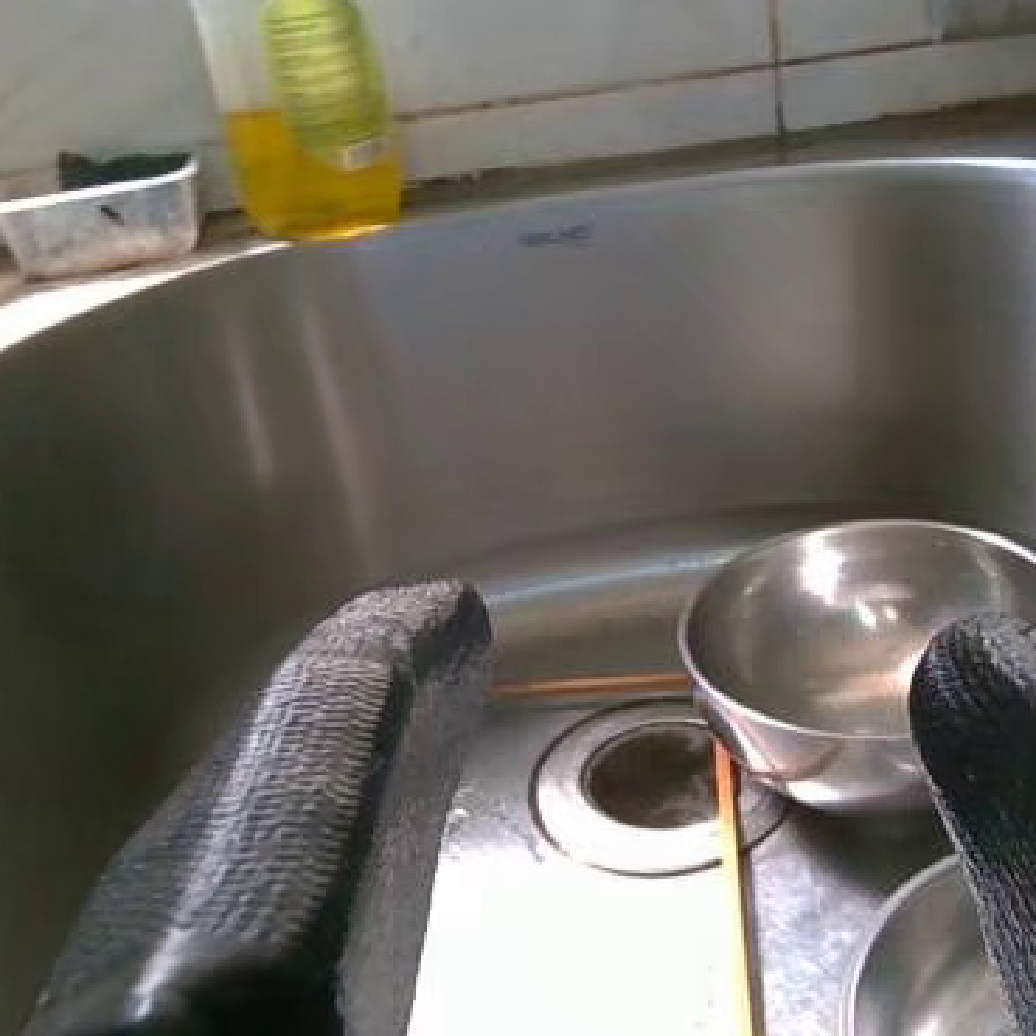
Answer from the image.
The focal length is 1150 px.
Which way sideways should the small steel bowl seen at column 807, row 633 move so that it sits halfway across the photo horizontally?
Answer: left
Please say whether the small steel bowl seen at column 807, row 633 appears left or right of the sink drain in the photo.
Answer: right
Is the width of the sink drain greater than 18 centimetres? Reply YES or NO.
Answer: NO
